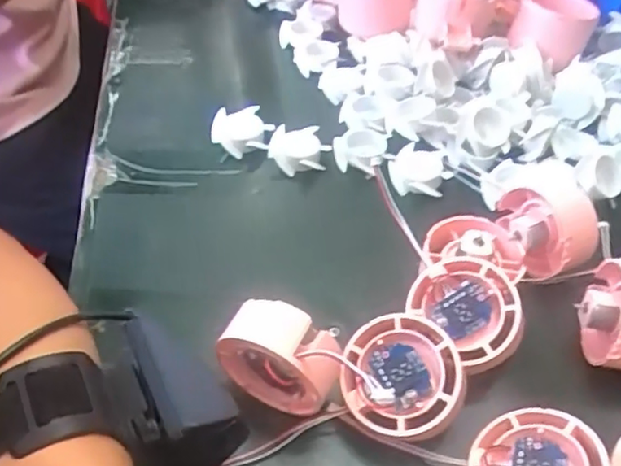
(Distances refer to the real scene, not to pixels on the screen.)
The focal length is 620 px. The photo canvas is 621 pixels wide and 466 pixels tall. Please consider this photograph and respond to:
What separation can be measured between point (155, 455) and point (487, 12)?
389 millimetres

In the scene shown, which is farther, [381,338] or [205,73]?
[205,73]

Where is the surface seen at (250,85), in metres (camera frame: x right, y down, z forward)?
(-0.050, -0.123, 0.518)

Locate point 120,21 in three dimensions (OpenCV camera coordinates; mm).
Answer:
(-153, -170, 502)

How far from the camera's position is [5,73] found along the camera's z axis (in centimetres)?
61.8

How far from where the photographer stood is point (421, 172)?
0.403 m

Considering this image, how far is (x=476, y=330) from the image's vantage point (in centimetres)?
30.0

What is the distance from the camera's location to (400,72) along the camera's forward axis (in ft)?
1.465

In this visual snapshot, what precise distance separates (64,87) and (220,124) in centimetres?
31.3

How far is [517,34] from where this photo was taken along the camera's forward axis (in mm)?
481

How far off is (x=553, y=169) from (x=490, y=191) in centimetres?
5.3

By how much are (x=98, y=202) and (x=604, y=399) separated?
11.79 inches

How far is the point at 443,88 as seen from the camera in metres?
0.438

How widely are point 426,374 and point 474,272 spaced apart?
6.0 centimetres

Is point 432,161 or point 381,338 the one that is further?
point 432,161

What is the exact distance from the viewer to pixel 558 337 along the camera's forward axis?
34.1 centimetres

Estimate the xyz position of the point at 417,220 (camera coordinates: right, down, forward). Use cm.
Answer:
(7.1, -0.8, 40.9)

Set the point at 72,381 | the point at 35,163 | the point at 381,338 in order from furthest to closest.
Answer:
1. the point at 35,163
2. the point at 381,338
3. the point at 72,381

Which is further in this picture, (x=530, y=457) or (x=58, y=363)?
(x=530, y=457)

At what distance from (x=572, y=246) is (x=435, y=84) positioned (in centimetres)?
15.7

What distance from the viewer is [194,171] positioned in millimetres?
397

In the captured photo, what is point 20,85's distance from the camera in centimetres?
61.7

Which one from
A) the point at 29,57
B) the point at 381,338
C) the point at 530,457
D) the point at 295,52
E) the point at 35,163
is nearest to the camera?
the point at 530,457
